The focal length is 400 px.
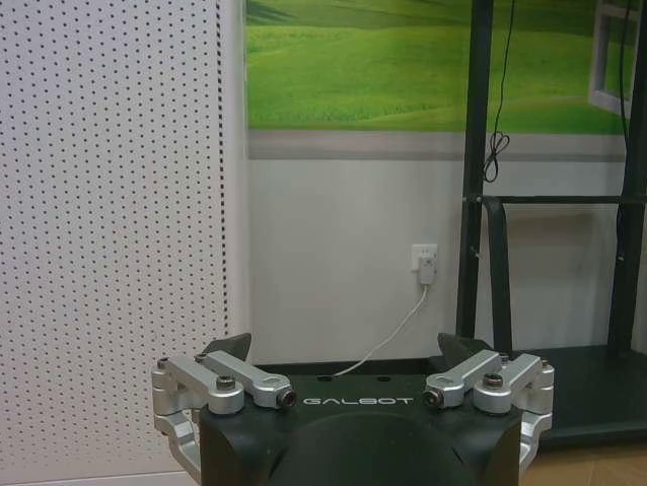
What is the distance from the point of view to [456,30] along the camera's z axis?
3.868 feet

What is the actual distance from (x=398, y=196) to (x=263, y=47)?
57.9 cm

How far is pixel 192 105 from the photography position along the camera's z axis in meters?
0.635

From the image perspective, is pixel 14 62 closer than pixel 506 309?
Yes

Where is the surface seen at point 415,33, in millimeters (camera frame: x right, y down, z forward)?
(268, -610, 1168)

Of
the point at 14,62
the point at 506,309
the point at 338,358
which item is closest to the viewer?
the point at 14,62

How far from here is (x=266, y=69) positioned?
3.737 feet

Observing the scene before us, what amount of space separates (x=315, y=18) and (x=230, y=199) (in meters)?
0.744

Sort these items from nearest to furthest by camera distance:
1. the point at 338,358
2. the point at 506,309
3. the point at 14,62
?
the point at 14,62
the point at 506,309
the point at 338,358

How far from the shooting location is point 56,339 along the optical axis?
0.654 meters

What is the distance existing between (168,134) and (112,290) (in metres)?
0.272

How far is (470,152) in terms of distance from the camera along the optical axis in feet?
3.599

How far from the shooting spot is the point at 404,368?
1290 mm

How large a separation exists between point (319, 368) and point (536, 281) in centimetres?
76.6

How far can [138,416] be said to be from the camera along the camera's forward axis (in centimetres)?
68.4

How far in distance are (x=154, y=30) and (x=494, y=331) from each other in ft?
3.103

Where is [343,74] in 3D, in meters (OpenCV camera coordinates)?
(0.058, -0.488, 1.163)

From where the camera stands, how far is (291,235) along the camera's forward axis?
1207mm

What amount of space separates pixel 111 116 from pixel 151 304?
12.10 inches

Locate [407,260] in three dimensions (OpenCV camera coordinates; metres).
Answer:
(0.262, 0.055, 1.251)

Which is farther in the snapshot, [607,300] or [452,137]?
[607,300]

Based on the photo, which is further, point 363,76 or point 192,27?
point 363,76

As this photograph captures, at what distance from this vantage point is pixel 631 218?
3.894ft
